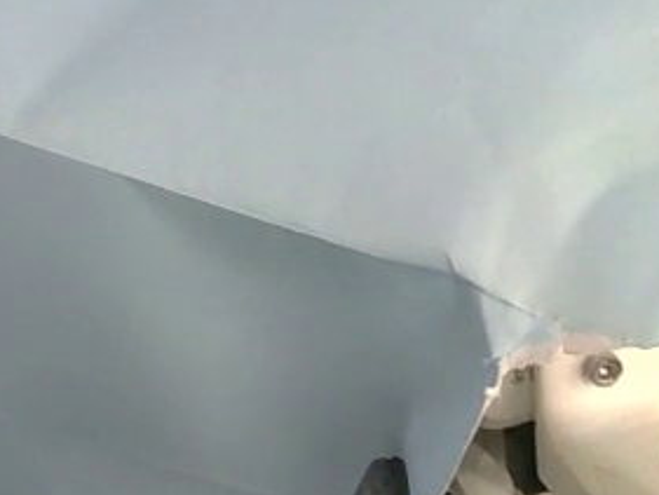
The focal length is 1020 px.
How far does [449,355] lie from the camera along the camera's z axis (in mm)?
133

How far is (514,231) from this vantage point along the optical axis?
0.132 meters

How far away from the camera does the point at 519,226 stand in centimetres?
13.2

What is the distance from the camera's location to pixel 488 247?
0.131 meters

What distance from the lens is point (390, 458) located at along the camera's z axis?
139 mm

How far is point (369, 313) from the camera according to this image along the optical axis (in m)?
0.141

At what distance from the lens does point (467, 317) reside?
130 millimetres

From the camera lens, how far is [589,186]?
5.21 inches

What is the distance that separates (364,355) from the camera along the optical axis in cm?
14.4
